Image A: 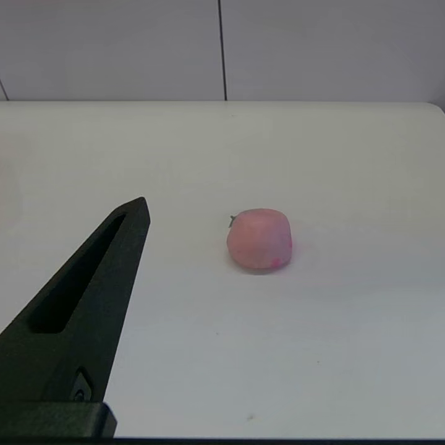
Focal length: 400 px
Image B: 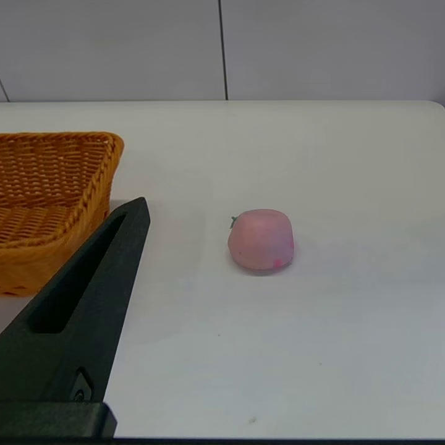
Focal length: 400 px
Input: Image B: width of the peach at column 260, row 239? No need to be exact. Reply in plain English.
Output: About 7 centimeters across.
